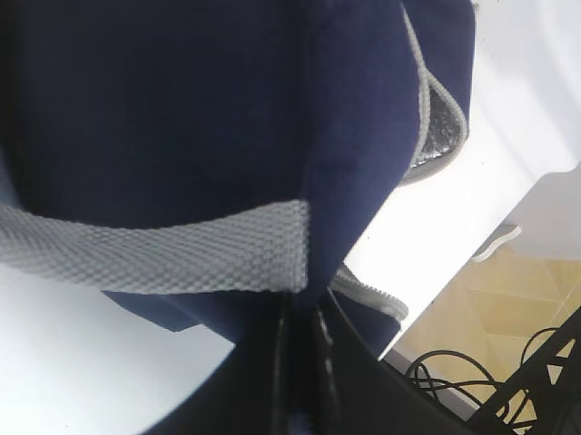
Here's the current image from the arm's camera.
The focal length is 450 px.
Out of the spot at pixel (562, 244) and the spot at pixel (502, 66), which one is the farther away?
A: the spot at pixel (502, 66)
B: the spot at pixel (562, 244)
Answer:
B
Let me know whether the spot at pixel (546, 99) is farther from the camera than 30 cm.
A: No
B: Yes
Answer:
B
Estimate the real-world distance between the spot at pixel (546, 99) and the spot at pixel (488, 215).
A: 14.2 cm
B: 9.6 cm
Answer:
A
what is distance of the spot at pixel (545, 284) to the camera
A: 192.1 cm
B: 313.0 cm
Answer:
A
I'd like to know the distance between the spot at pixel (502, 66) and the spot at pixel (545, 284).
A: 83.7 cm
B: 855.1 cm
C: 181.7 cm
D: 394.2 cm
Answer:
C
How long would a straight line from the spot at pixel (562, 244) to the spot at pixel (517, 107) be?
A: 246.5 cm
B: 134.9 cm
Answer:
B
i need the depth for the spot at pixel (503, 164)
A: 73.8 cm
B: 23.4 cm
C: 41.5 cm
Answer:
C
